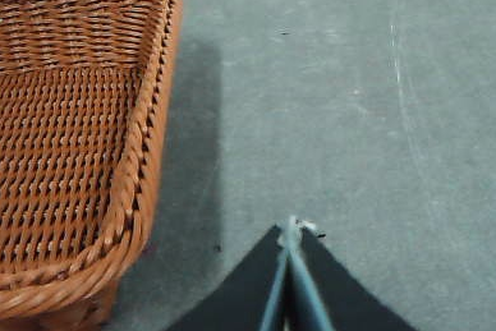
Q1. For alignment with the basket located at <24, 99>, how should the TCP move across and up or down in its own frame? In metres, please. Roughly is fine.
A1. 0.18 metres left, 0.05 metres down

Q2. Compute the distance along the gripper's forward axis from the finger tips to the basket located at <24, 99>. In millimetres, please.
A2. 263 millimetres

